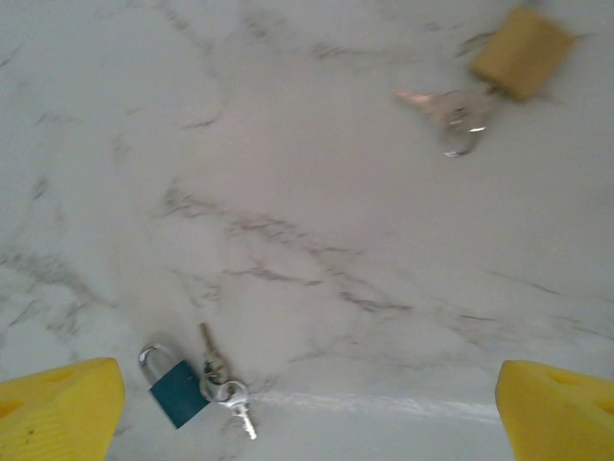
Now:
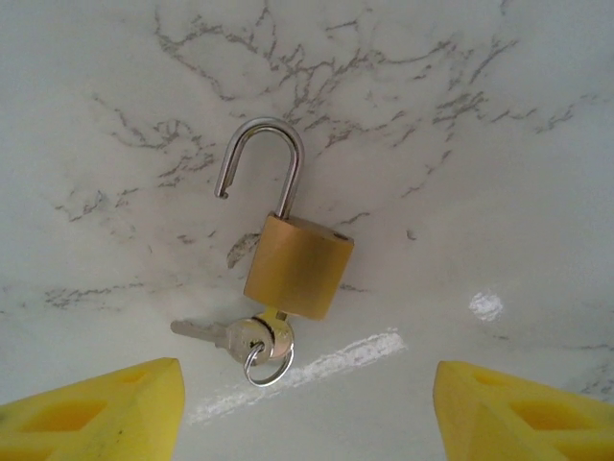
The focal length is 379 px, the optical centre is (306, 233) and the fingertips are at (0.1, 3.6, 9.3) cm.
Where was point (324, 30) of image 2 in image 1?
out of view
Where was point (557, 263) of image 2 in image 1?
out of view
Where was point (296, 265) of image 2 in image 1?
[527, 44]
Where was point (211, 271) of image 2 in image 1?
[441, 56]
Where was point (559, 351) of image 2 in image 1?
out of view
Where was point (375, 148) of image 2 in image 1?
out of view
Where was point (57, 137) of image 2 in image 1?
out of view
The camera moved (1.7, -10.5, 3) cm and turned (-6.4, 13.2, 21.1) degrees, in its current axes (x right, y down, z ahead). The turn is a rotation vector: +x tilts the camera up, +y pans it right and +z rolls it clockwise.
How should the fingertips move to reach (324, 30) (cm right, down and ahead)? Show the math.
Match in image 1: out of view, so can't triangulate
Depth by eye ≈ 9.6 cm
Right of the camera = (x - centre x) · depth / focal length = (324 - 306) · 9.6 / 379 = 0.5 cm
Down from the camera = (y - centre y) · depth / focal length = (30 - 233) · 9.6 / 379 = -5.1 cm
From the fingertips = (right, down, depth) - fingertips = (0.5, -5.1, 9.6) - (0.1, 3.6, 9.3) = (0.4, -8.7, 0.3) cm
Between the fingers? no
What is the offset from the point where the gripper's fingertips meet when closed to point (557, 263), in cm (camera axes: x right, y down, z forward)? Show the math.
Match in image 1: out of view, so can't triangulate
Depth by eye ≈ 11.3 cm
Right of the camera = (x - centre x) · depth / focal length = (557 - 306) · 11.3 / 379 = 7.5 cm
Down from the camera = (y - centre y) · depth / focal length = (263 - 233) · 11.3 / 379 = 0.9 cm
From the fingertips = (right, down, depth) - fingertips = (7.5, 0.9, 11.3) - (0.1, 3.6, 9.3) = (7.4, -2.7, 2.0) cm
Between the fingers? no
